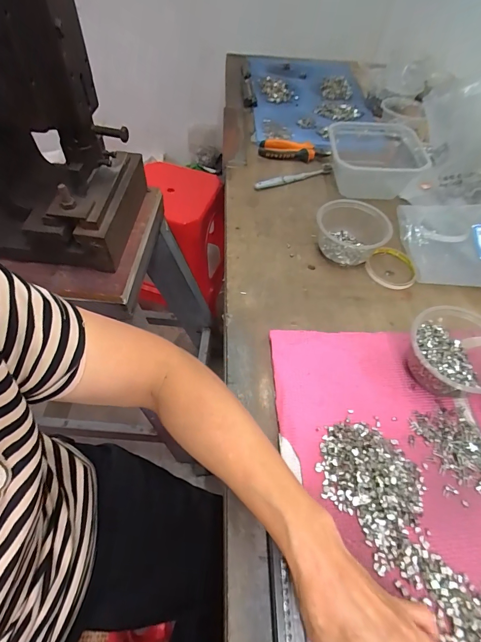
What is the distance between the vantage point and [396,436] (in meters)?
0.389

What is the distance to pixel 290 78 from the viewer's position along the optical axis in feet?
3.110

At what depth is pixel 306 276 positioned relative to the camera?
0.544 metres

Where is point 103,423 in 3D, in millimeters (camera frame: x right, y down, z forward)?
(-359, 270, 902)

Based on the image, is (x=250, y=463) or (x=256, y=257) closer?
(x=250, y=463)

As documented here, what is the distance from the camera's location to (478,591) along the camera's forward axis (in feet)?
1.011

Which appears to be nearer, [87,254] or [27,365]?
[27,365]

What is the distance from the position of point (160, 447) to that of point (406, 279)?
72.8 cm

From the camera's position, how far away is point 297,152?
2.317 feet

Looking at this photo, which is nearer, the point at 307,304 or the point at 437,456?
the point at 437,456

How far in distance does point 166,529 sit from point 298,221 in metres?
0.543

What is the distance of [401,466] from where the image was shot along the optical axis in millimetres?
358

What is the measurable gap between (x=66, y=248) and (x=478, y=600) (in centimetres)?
64.3

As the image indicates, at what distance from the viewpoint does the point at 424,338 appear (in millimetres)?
415

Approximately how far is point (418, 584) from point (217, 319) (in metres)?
0.960

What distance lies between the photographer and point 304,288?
1.727 ft

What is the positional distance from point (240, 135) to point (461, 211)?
468mm

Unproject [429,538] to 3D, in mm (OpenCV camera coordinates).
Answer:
(184, 211, 334)

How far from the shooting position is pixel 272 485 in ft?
0.926

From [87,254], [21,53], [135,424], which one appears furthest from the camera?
[135,424]

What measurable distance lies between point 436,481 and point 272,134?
0.706 metres

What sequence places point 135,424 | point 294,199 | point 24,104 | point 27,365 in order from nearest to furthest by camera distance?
point 27,365 < point 24,104 < point 294,199 < point 135,424

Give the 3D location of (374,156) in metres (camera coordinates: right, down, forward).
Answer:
(0.290, -0.355, 0.744)
